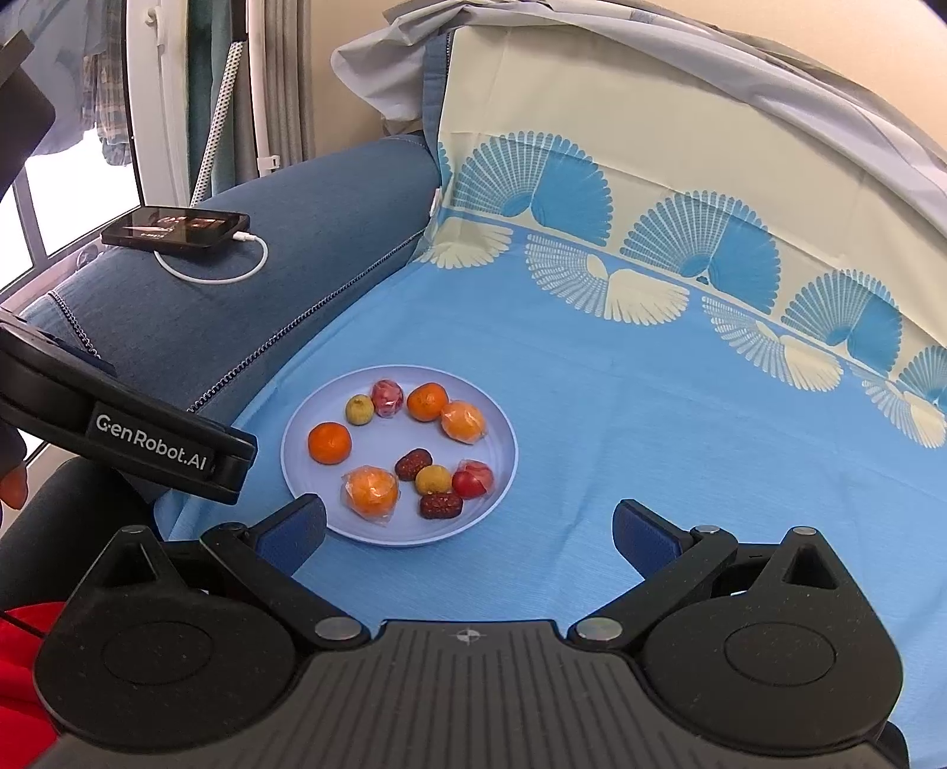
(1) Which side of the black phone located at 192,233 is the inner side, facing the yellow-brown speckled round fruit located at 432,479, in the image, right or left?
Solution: right
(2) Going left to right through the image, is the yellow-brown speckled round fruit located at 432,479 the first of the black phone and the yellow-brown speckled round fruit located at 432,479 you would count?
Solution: no
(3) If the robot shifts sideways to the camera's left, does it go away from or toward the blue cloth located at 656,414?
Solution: away from
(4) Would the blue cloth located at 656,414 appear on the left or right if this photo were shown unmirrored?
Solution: right
